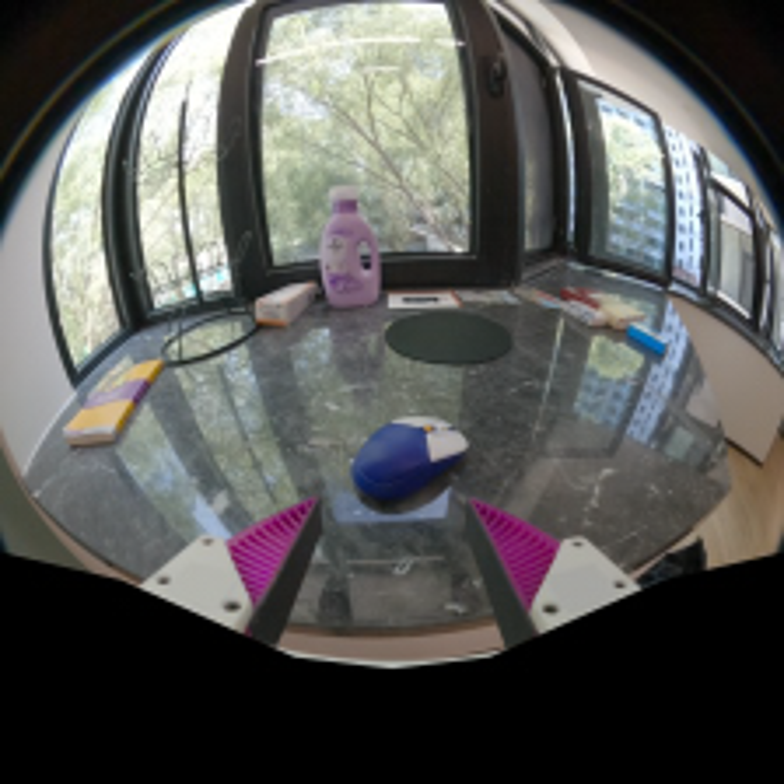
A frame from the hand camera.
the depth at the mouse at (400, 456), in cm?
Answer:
roughly 23.9 cm
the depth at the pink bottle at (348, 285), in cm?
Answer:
roughly 62.3 cm
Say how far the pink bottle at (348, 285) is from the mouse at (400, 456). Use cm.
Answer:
roughly 48.4 cm
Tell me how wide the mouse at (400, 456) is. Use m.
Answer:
roughly 0.059 m
